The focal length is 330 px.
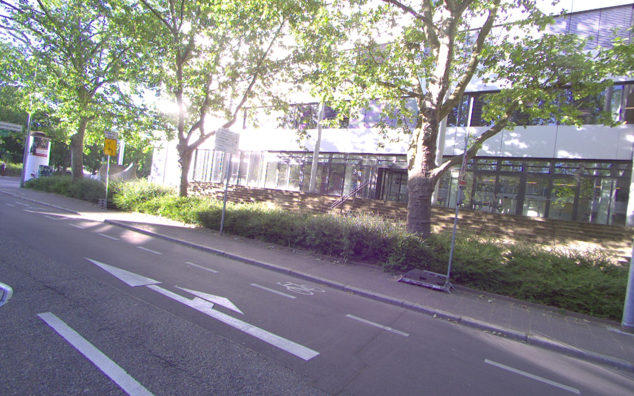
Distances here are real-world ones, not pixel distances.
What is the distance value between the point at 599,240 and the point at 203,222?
14.6m

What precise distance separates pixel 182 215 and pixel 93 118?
12.3 meters

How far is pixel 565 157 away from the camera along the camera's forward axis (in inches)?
665

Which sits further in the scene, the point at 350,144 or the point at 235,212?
the point at 350,144

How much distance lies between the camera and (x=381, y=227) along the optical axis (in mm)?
8901

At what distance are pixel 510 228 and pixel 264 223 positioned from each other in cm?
1004

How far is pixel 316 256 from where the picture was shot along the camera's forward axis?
9.40 metres

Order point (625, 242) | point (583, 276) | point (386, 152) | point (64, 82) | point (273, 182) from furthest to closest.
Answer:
point (273, 182) → point (386, 152) → point (64, 82) → point (625, 242) → point (583, 276)

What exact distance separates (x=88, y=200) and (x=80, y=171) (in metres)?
3.95

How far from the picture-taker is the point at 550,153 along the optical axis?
17279 mm

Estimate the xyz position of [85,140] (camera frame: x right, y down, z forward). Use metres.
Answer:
(-15.91, -4.35, 22.26)

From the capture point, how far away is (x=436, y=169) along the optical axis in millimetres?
8660

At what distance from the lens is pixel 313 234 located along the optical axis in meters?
9.41

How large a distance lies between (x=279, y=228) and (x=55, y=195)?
53.4 feet

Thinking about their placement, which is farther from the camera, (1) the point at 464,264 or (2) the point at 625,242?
(2) the point at 625,242

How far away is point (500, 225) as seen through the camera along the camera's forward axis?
13.9 meters

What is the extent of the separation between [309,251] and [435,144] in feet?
15.1

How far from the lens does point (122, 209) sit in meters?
14.8

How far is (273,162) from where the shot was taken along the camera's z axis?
93.3ft

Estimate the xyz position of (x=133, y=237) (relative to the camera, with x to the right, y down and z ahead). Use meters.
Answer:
(-5.51, 0.87, 9.70)

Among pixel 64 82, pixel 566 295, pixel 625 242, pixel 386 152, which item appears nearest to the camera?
pixel 566 295

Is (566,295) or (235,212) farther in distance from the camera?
(235,212)

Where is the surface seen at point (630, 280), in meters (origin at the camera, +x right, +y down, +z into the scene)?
(5.70, 1.29, 5.95)
